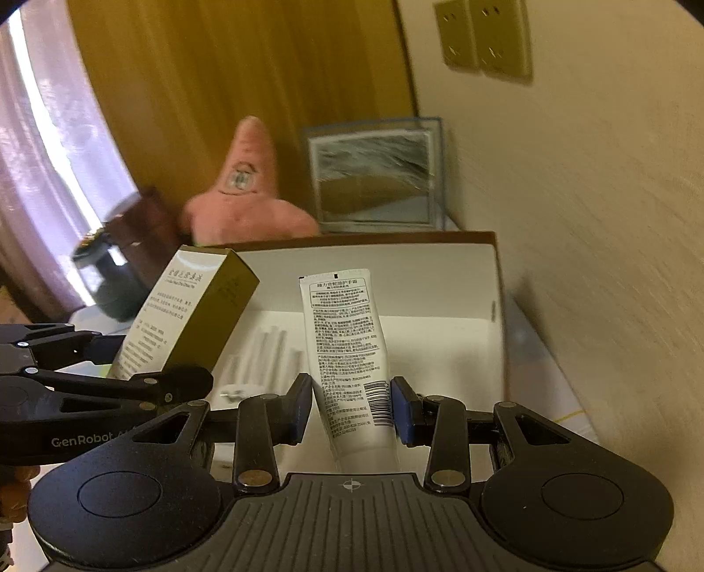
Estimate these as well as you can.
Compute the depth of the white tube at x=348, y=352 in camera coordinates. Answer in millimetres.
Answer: about 145mm
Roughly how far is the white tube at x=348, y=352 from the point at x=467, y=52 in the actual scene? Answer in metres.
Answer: about 0.332m
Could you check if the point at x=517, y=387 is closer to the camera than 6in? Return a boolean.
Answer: false
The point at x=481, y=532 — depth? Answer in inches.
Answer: about 1.6in
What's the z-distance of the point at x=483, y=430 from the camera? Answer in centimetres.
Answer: about 8.5cm
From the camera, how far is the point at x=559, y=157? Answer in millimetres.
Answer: about 206mm
